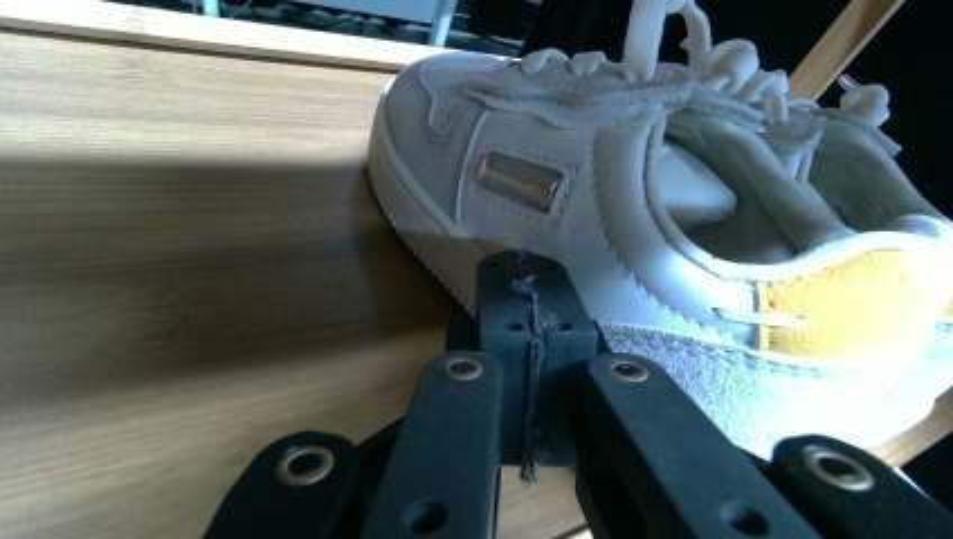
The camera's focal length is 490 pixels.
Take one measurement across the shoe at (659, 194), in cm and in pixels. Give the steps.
True span ≈ 16.3 cm
Edges: (409, 68), (932, 333)
Apparent span = sqrt((932 - 409)^2 + (333 - 68)^2) = 586 px
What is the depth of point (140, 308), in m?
0.11
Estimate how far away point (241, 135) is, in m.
0.15
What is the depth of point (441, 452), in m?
0.06
